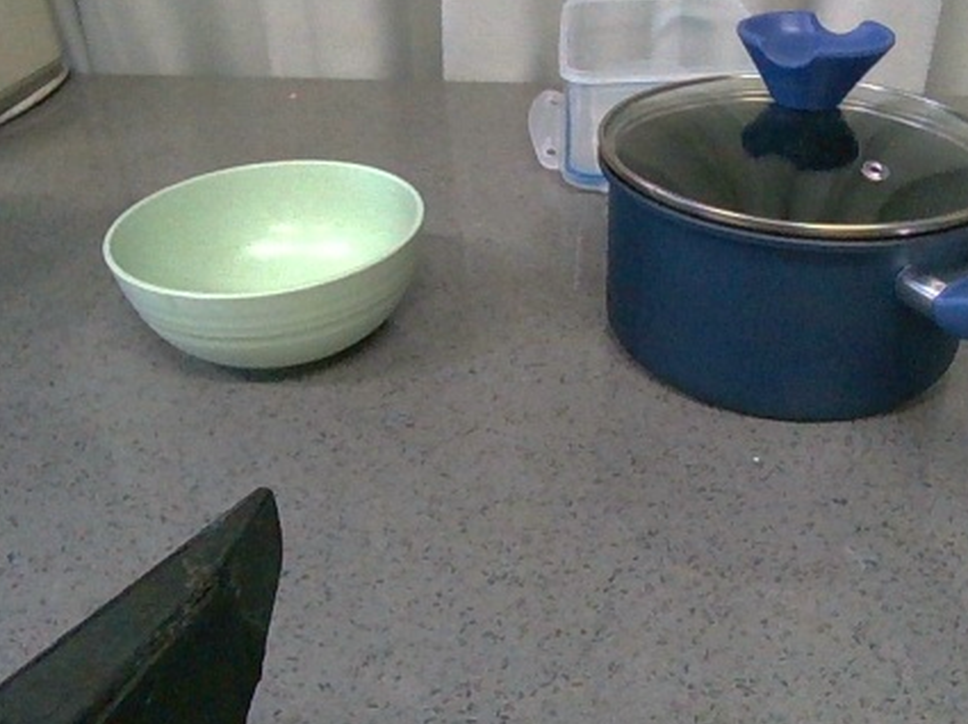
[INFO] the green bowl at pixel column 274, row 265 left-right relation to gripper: Left.
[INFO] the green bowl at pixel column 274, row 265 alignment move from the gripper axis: Left 6 in, down 5 in.
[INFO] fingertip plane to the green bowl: 12 in.
